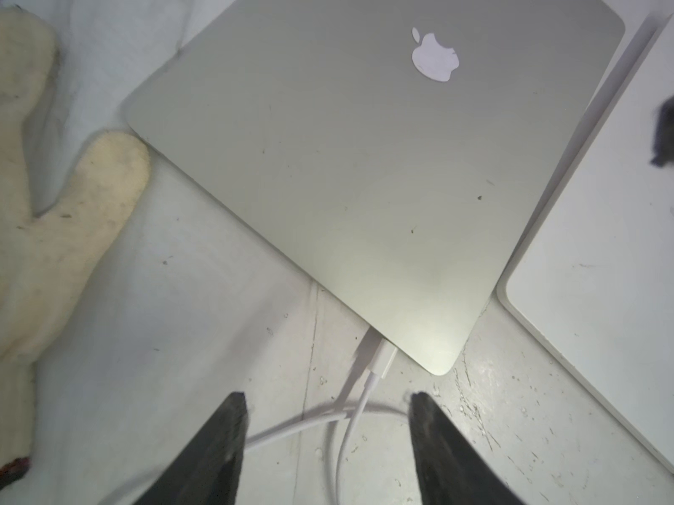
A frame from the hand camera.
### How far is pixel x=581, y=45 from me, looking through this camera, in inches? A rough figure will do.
9 inches

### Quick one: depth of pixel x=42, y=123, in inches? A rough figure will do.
5 inches

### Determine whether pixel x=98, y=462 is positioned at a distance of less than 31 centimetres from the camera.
yes

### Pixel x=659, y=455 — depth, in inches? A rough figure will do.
7 inches

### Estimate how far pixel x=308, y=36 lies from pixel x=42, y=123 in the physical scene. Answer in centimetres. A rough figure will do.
15 centimetres

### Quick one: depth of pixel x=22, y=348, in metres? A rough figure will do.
0.13 metres

